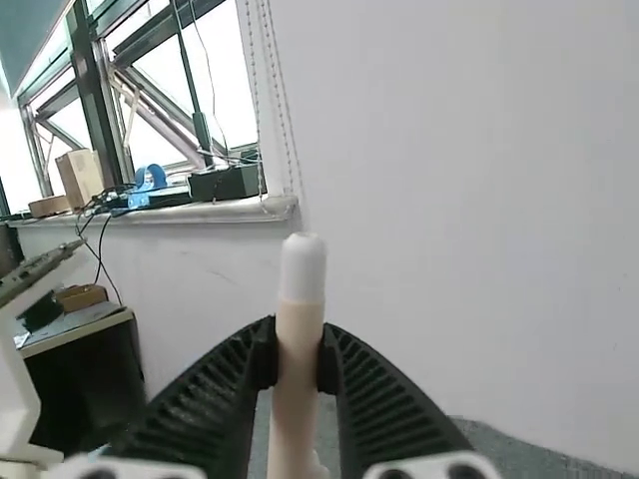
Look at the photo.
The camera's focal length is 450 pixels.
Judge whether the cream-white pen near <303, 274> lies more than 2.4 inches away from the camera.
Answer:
yep
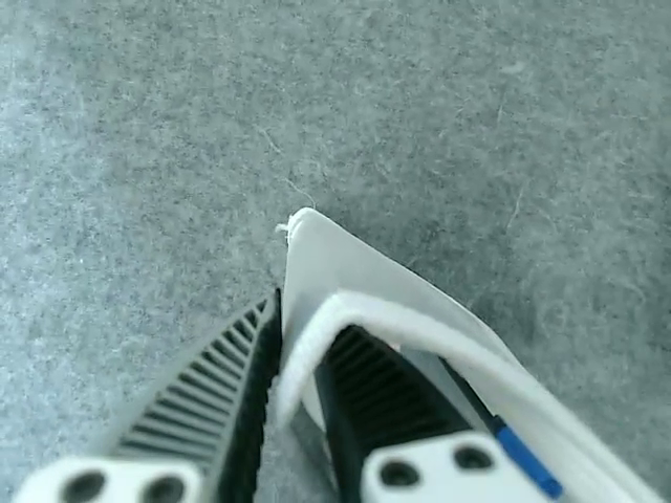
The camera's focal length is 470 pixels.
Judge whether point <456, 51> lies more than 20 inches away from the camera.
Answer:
nope
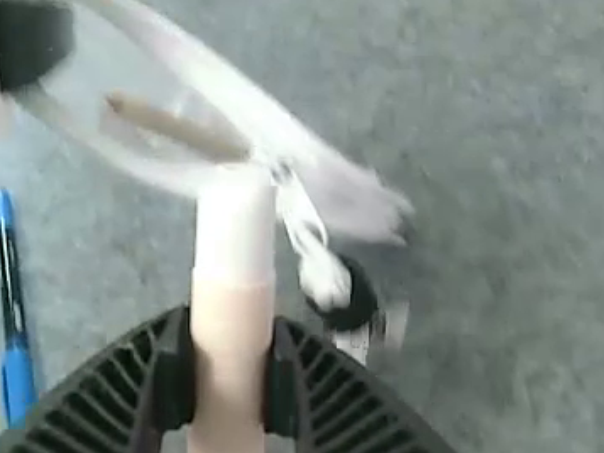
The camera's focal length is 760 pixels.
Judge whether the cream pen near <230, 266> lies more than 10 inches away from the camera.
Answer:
nope
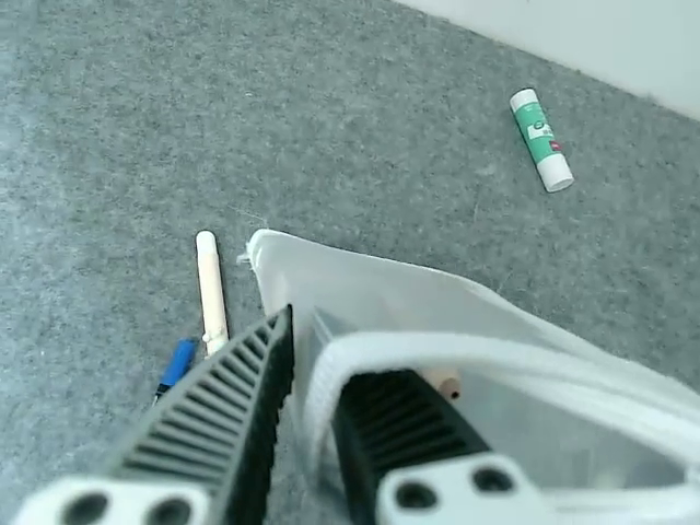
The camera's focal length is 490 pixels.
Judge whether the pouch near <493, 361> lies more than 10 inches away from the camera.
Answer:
nope
